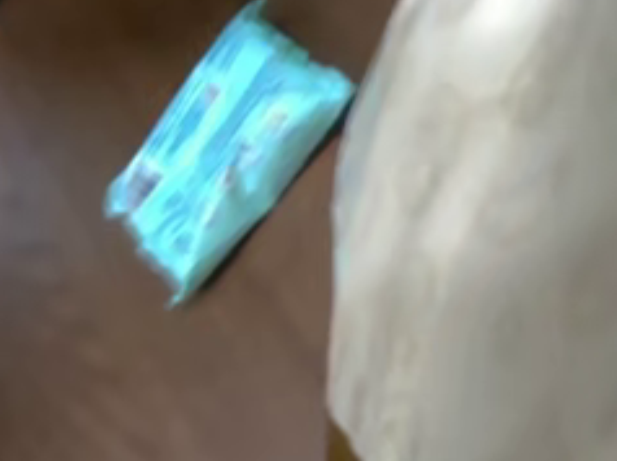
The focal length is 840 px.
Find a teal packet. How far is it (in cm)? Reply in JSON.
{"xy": [255, 107], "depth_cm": 35.5}
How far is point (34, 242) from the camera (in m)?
0.46
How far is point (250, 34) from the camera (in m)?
0.36
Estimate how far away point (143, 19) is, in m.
0.45
